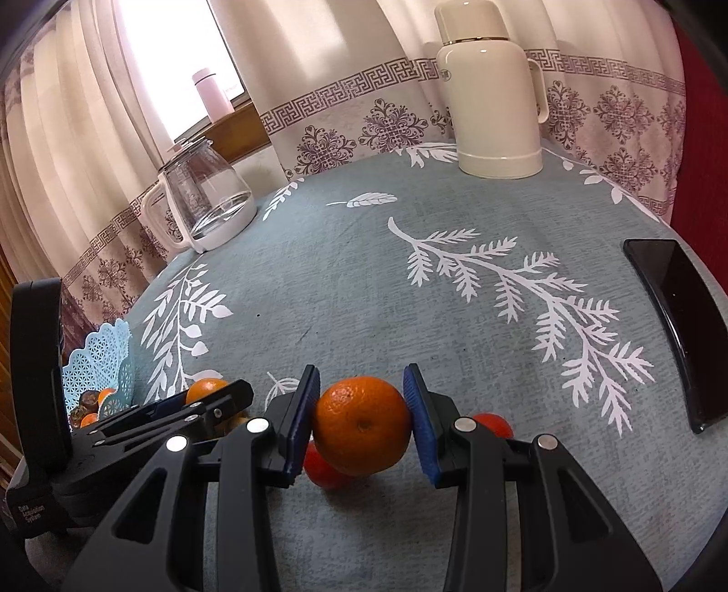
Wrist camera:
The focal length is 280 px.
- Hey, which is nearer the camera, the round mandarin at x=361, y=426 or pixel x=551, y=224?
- The round mandarin at x=361, y=426.
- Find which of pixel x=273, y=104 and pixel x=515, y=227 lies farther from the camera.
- Pixel x=273, y=104.
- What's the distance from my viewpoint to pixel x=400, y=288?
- 213 mm.
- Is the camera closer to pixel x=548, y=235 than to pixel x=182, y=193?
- Yes.
